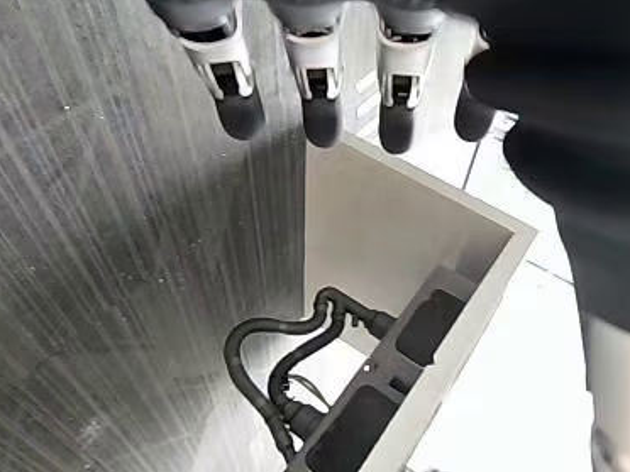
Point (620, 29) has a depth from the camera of 5 centimeters.
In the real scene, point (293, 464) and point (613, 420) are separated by 117 centimeters, point to point.
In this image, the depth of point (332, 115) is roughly 19 centimeters.
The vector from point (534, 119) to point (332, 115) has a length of 14 centimeters.
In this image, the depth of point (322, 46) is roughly 14 centimeters.
